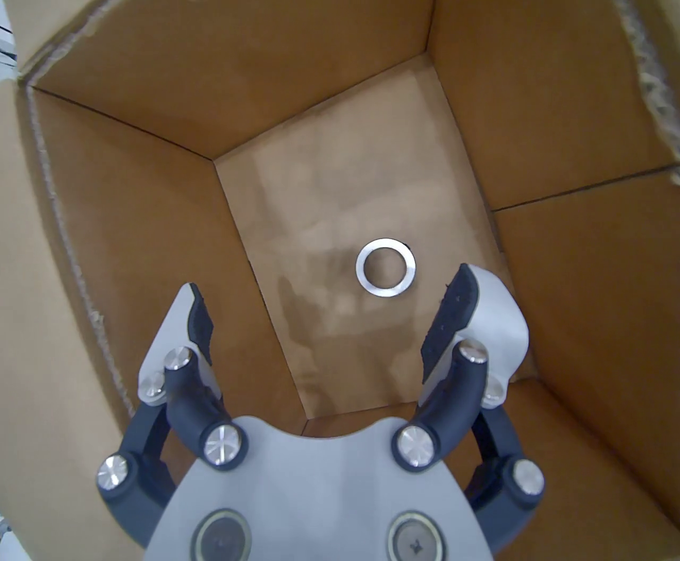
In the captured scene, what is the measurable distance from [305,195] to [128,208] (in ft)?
0.445

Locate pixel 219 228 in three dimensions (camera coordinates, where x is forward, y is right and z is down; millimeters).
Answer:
(230, -100, -38)

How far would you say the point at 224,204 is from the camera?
251 mm

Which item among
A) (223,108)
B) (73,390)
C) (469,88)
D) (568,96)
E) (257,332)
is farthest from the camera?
(257,332)

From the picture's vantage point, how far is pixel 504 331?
0.250 ft

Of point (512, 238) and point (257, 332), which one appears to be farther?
point (257, 332)

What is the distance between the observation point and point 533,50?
95 millimetres

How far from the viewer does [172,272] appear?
0.167m

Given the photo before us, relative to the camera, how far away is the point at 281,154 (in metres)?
0.238

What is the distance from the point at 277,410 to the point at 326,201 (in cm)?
19.4

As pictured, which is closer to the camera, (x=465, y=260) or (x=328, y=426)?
(x=465, y=260)

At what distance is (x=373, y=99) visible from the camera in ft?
0.696

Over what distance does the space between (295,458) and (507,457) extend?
5.9cm

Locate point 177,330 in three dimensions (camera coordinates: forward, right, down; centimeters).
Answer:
(9.0, -5.4, 2.1)

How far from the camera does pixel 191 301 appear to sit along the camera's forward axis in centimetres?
9.9

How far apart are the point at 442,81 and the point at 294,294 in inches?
8.82

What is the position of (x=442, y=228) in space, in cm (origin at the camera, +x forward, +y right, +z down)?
(21.1, 9.5, -3.6)

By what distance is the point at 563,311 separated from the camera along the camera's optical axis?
143 mm

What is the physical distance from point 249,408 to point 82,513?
107mm

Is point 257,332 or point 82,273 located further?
point 257,332

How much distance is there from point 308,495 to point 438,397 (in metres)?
0.040

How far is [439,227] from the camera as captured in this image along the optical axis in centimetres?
21.1

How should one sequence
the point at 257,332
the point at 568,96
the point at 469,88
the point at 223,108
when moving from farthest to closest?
1. the point at 257,332
2. the point at 223,108
3. the point at 469,88
4. the point at 568,96
